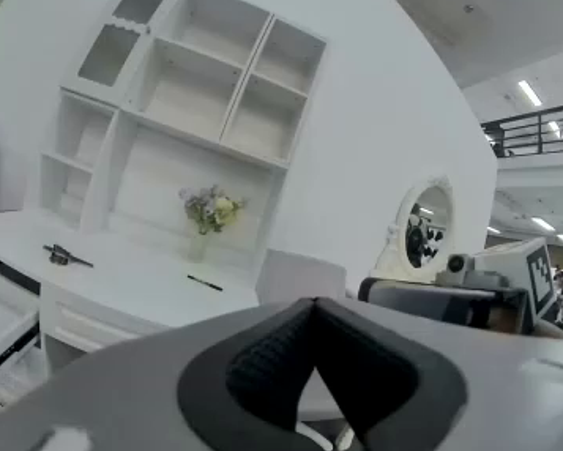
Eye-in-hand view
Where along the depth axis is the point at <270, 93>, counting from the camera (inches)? 38.8 inches, roughly.
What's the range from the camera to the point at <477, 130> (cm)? The camera is 151.7 centimeters from the point at <477, 130>.
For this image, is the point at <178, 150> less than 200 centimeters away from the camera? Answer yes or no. yes
